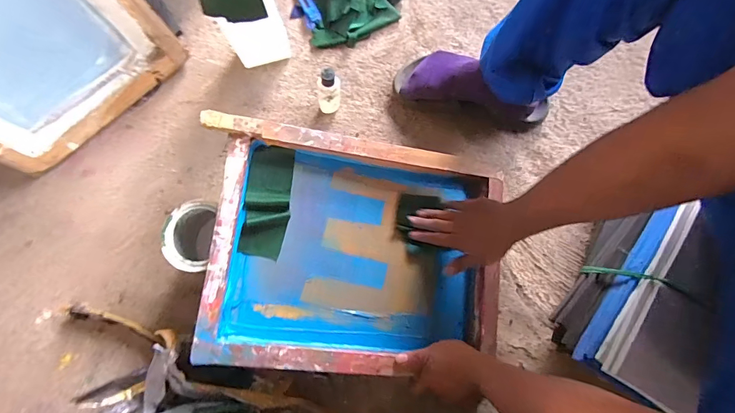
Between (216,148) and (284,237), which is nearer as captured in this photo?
(284,237)

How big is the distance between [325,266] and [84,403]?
1.297 ft

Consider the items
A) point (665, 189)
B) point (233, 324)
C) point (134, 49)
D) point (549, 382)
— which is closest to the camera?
point (665, 189)

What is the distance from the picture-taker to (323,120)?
0.790m

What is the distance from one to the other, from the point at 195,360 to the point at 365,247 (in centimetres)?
29.3

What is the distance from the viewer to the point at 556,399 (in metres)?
0.383

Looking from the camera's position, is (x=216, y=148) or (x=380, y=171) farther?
(x=216, y=148)

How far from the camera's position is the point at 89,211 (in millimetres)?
748

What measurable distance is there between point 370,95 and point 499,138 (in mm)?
256

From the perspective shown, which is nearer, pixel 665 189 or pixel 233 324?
pixel 665 189

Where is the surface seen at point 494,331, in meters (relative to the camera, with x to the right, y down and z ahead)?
(0.204, 0.202, 0.661)

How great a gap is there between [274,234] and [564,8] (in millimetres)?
505

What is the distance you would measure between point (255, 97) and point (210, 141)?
0.122 m

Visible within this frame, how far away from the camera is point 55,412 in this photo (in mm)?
685

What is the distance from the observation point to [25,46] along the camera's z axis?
664 millimetres

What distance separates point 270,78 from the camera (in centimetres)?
81.1

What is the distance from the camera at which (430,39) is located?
806mm

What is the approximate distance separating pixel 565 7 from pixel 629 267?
36.8 centimetres

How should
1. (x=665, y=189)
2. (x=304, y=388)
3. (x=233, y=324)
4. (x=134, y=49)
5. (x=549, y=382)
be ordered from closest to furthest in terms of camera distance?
(x=665, y=189)
(x=549, y=382)
(x=233, y=324)
(x=304, y=388)
(x=134, y=49)

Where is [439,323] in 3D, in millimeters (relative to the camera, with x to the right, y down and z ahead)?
(117, 190, 663)

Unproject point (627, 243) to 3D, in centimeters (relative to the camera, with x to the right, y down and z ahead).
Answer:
(38.0, 5.4, 59.9)

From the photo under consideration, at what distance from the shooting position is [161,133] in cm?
79.1

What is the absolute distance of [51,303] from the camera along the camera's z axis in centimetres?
72.3
